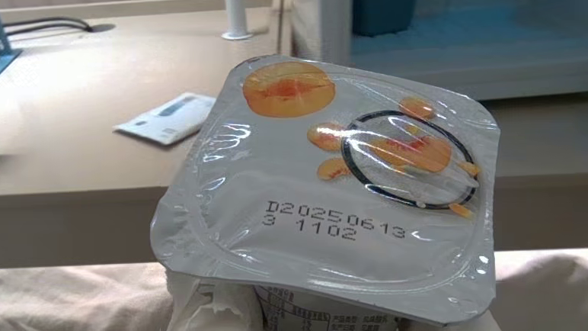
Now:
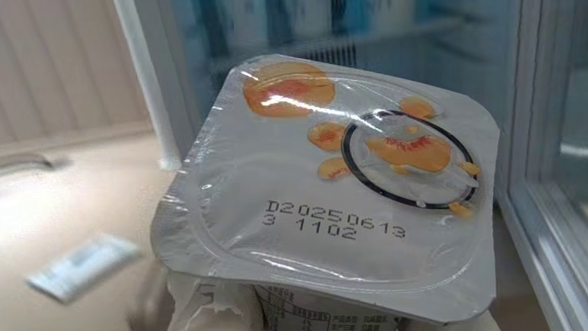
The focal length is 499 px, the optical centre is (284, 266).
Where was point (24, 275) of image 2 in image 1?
[106, 123]
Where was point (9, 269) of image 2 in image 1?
[83, 117]
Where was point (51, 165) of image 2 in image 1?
[94, 30]
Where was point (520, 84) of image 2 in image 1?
out of view
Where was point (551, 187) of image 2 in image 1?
out of view
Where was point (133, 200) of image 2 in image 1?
[206, 64]
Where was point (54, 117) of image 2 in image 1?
out of view
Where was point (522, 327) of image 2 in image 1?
out of view
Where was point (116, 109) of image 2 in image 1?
out of view
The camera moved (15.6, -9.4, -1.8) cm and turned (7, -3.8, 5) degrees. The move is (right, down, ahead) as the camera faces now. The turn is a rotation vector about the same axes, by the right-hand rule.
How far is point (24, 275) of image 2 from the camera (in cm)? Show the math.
Same point in image 1: (106, 123)
Lens distortion: small
Without the rotation = (106, 123) rotated by (-7, 3.8, -5) degrees = (138, 203)
Parallax in x = 138 - 24 = 114 px
Pixels from centre = 138 - 284 = -146 px
Depth = (focal length * move right - pixels from centre * move ahead) / parallax = (499 * 15.6 - (-146) * (-1.8)) / 114 = (7784.4 - 262.8) / 114 = 7521.6 / 114 = 66.0 cm
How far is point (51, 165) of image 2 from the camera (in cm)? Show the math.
Same point in image 1: (94, 30)
Lens distortion: small
Without the rotation = (94, 30) rotated by (-7, 3.8, -5) degrees = (123, 120)
Parallax in x = 123 - 51 = 72 px
Pixels from centre = 123 - 284 = -161 px
Depth = (focal length * move right - pixels from centre * move ahead) / parallax = (499 * 15.6 - (-161) * (-1.8)) / 72 = (7784.4 - 289.8) / 72 = 7494.6 / 72 = 104.1 cm
